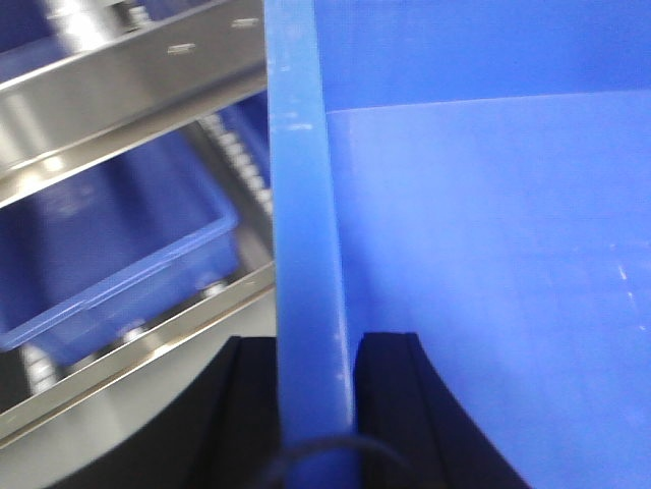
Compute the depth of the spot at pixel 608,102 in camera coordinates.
around 13.0 inches
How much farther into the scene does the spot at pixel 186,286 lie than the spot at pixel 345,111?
around 20.8 inches
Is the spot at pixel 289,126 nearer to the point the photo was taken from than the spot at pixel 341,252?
yes
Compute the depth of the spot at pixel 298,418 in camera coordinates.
around 3.5 inches
